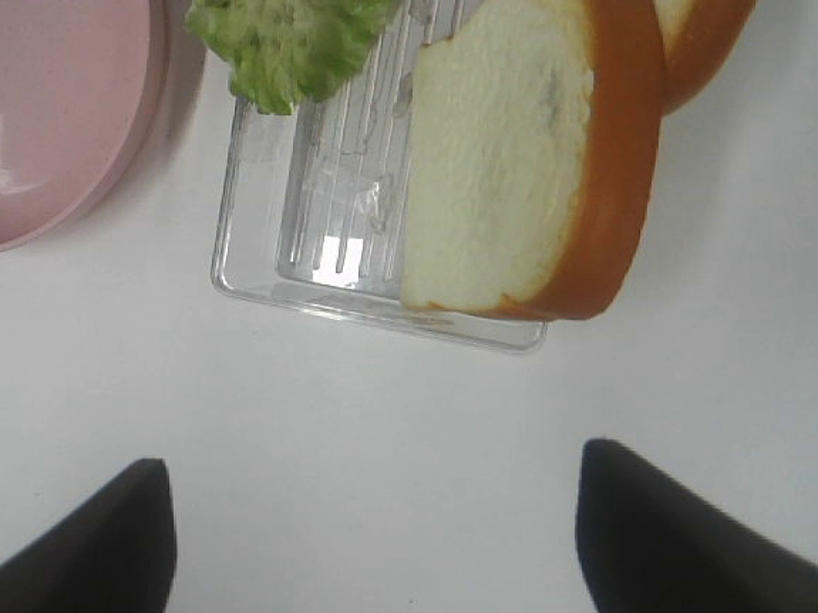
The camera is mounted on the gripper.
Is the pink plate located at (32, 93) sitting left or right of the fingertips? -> left
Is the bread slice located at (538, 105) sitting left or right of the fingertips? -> right
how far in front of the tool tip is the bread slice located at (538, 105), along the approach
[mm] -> 101 mm
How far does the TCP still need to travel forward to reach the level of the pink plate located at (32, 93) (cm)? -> 26.6 cm
